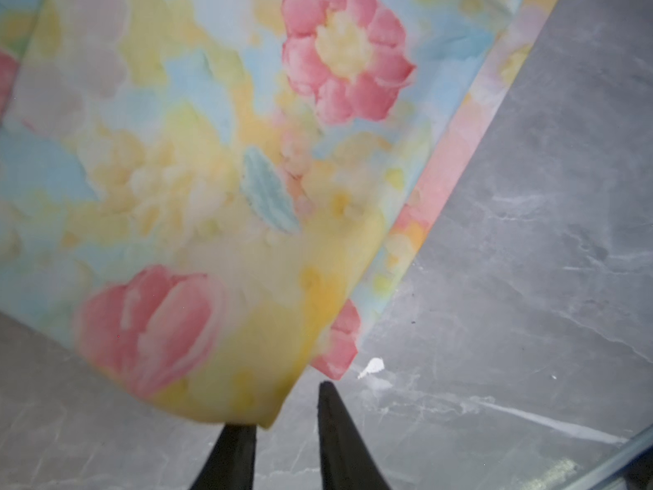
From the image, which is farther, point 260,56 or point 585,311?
point 585,311

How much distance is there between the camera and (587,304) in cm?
16.7

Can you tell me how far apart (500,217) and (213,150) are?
0.132 meters

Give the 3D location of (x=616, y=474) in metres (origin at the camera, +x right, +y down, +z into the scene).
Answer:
(0.172, 0.128, 0.196)

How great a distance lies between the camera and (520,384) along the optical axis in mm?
163

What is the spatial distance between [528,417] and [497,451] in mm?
24

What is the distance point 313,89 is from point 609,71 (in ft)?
0.488

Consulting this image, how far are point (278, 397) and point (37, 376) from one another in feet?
0.336

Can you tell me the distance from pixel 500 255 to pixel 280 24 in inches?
5.29

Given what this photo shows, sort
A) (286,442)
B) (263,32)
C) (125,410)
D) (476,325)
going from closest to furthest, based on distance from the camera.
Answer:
(263,32)
(125,410)
(286,442)
(476,325)

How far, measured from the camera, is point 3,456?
3.71 inches

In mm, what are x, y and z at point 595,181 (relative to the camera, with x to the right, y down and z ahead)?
(130, -29, 156)

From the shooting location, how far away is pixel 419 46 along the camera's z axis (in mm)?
97

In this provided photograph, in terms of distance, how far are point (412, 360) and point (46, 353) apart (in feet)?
0.509

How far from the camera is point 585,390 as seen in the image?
17.7cm

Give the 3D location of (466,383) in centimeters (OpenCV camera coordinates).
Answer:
(6.9, 6.5, 15.3)

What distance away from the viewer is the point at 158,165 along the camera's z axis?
0.254 feet

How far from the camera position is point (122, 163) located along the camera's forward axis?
0.245 feet

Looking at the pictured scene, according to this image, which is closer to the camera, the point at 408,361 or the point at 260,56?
the point at 260,56

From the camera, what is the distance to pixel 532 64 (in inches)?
5.32

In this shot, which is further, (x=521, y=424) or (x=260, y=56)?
(x=521, y=424)

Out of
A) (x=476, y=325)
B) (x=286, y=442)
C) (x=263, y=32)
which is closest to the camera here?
(x=263, y=32)

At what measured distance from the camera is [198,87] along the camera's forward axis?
7.9cm
